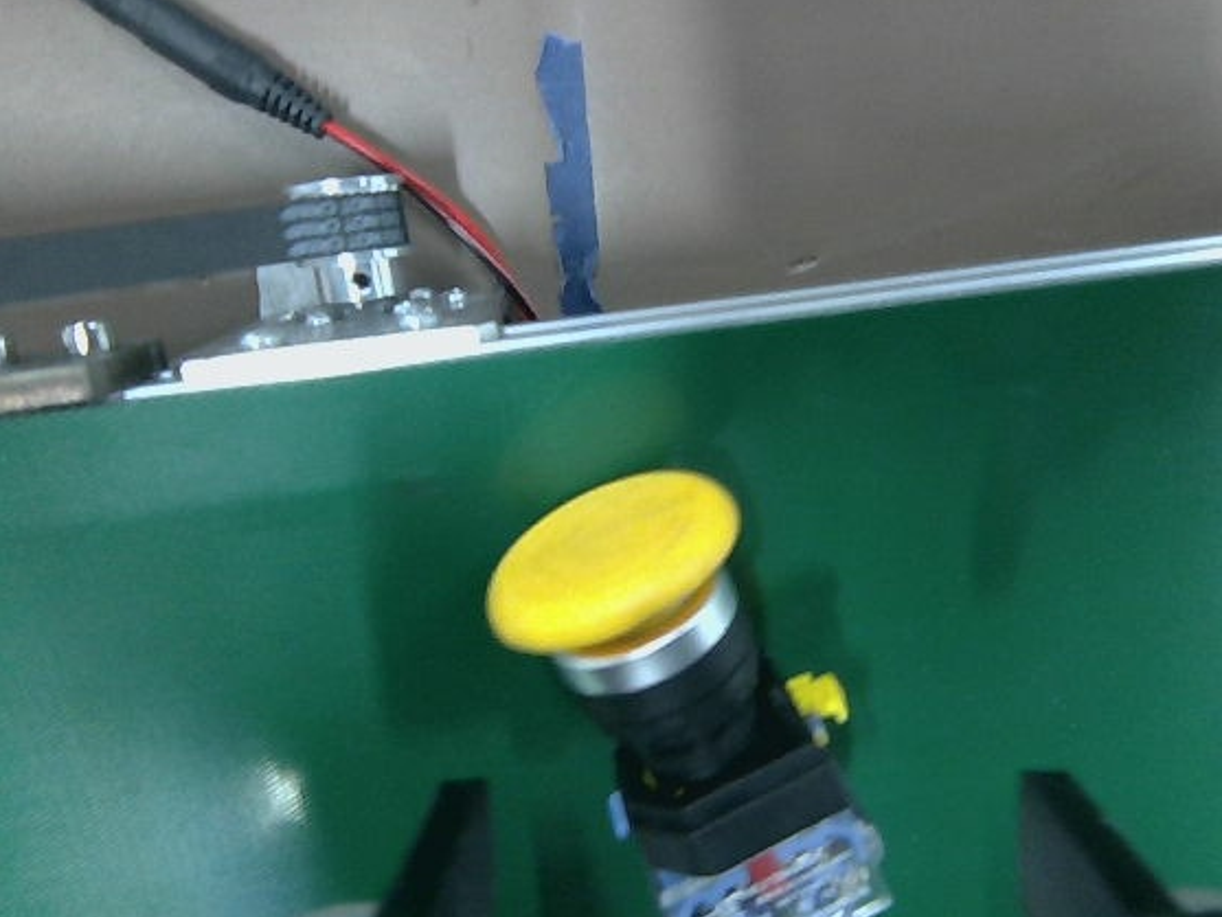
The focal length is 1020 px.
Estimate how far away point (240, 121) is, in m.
0.21
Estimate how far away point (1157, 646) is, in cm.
18.4
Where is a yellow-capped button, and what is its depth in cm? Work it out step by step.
Pixel: (606, 569)
Edge pixels: (491, 619), (737, 510)
Size in the image = sqrt((737 - 491)^2 + (619 - 510)^2) = 269 px
True size: about 4.1 cm
Depth = focal length * true size / size in the image = 1020 * 4.1 / 269 = 15.5 cm
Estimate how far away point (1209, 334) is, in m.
0.17
